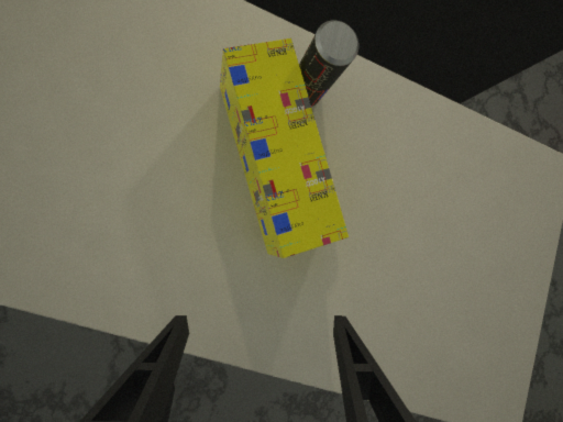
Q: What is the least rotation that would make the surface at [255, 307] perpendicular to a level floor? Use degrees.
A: 90°
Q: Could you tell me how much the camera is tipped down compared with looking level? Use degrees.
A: 76°
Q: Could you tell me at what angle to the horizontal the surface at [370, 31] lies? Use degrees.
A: 90°
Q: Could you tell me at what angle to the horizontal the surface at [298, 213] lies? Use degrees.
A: 0°
